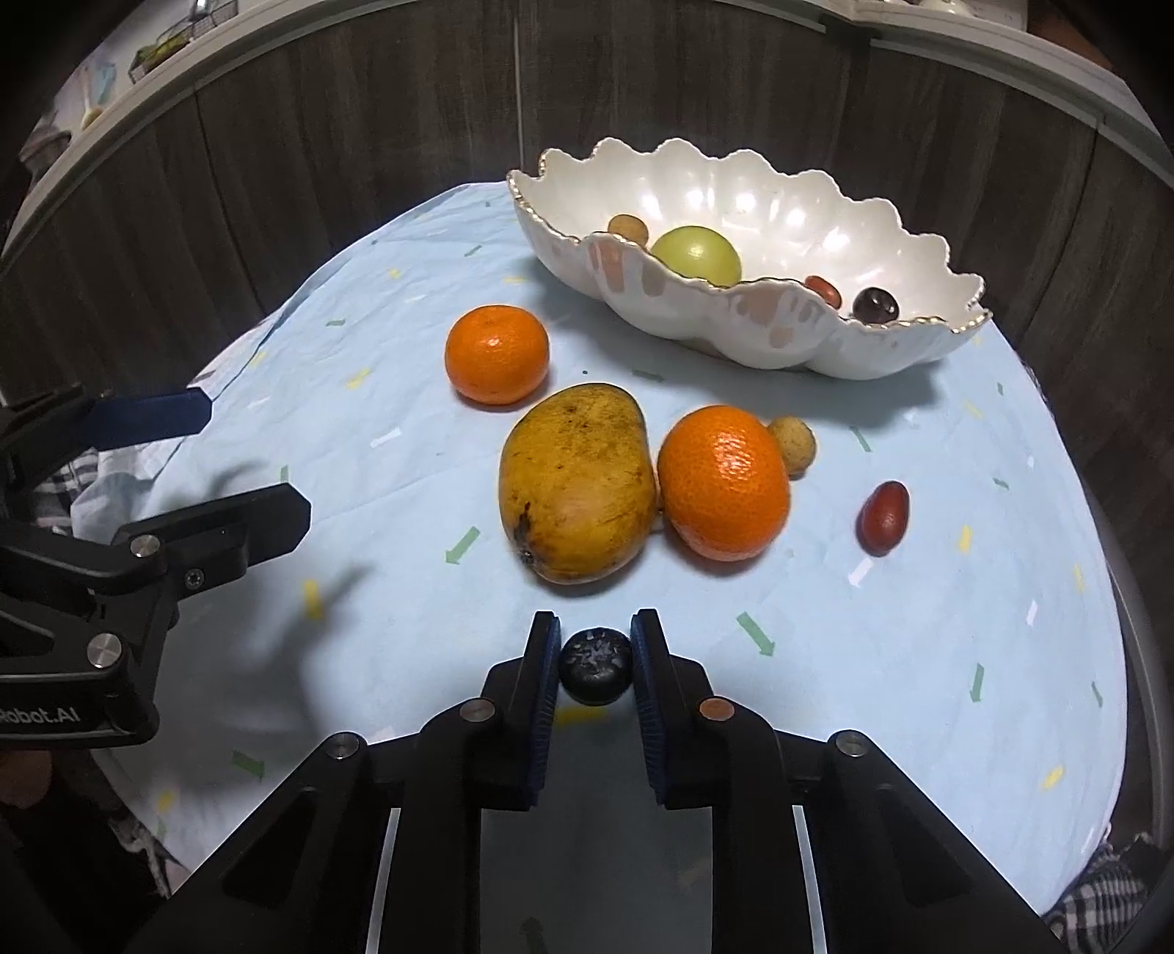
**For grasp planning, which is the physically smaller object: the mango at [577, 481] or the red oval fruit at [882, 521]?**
red oval fruit

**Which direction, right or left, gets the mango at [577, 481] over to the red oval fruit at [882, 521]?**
right

